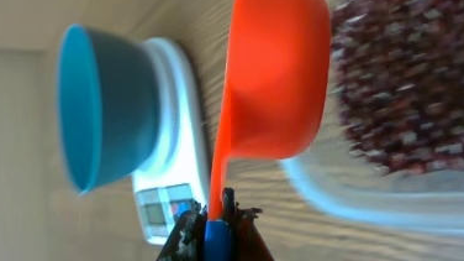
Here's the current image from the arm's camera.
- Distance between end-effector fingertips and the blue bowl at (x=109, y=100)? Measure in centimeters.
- Approximately 26.2 cm
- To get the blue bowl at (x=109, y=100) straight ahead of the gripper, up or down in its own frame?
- Down
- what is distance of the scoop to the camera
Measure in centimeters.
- Approximately 10.8 cm
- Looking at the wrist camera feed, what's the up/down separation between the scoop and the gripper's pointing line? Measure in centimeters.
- Up 3.9 cm
